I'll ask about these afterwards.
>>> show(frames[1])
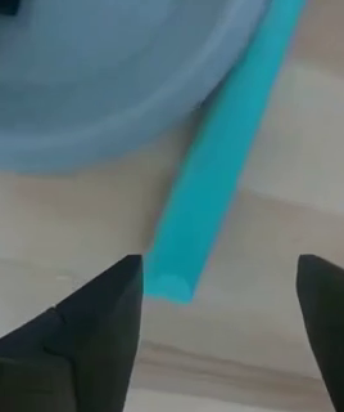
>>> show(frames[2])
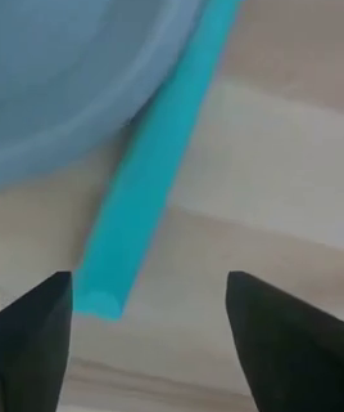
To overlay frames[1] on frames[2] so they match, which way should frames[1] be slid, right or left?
Left.
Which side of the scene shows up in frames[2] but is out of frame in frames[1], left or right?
Right.
